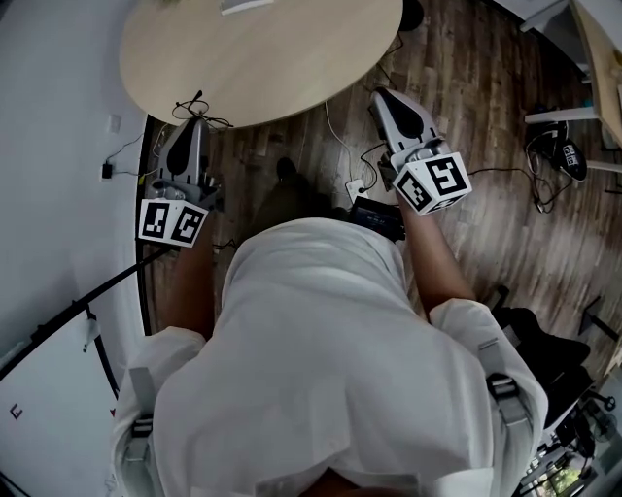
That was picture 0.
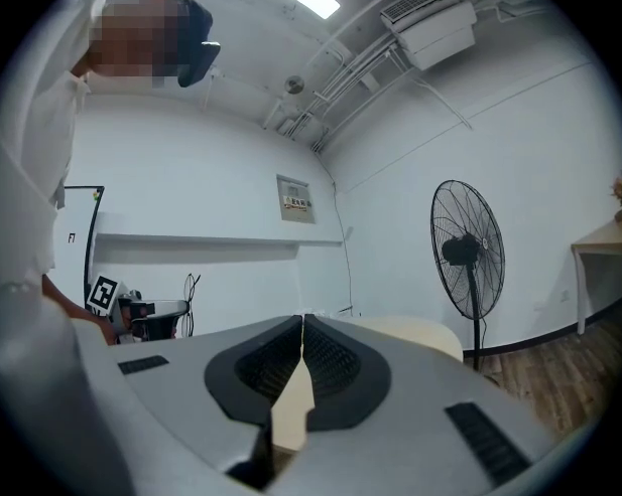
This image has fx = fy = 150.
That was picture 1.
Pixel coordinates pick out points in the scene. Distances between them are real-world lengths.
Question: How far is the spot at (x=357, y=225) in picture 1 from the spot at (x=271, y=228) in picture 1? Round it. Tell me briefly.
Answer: 1.1 m

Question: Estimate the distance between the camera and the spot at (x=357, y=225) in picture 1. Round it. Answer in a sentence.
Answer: I'd say 1.9 m.

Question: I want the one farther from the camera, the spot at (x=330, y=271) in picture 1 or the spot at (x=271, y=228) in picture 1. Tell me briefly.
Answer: the spot at (x=330, y=271) in picture 1

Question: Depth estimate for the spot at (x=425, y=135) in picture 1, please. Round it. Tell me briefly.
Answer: 1.2 m, roughly.

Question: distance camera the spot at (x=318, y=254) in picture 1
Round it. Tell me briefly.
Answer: Maybe 1.7 m.

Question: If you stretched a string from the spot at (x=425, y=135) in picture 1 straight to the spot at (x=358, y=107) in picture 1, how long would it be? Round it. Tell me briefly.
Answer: About 1.0 m apart.

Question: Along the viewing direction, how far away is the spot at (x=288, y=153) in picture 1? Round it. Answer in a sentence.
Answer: Its depth is about 1.8 m.

